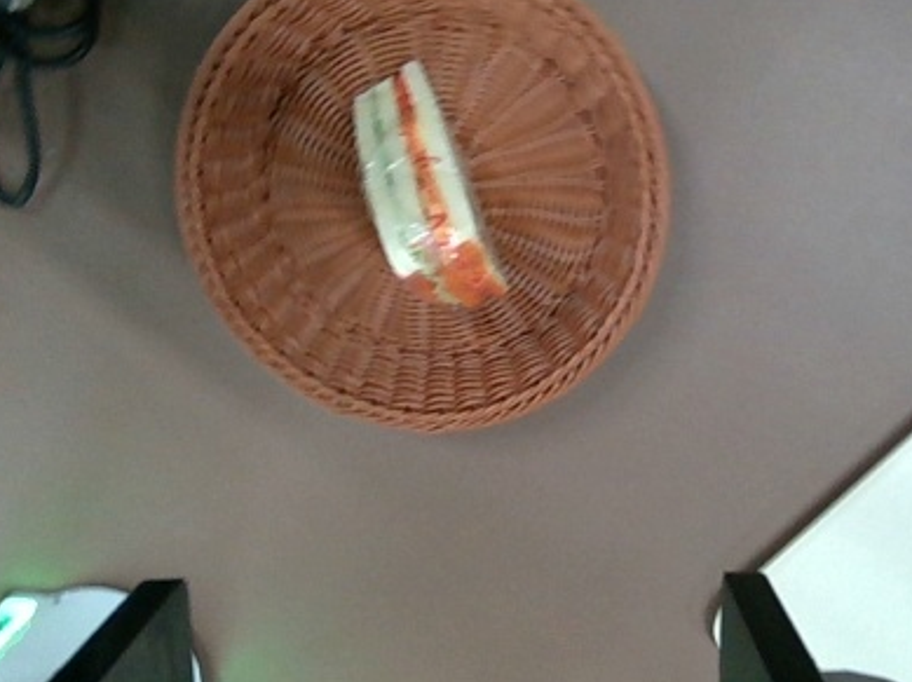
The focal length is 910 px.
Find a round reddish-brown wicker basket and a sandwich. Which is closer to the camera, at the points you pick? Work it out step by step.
Round reddish-brown wicker basket: at (289, 336), depth ≈ 58.1 cm
Sandwich: at (423, 179), depth ≈ 49.4 cm
Depths: 49.4 < 58.1
Answer: sandwich
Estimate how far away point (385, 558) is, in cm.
66.7
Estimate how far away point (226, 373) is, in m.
0.638
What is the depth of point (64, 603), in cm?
67.7
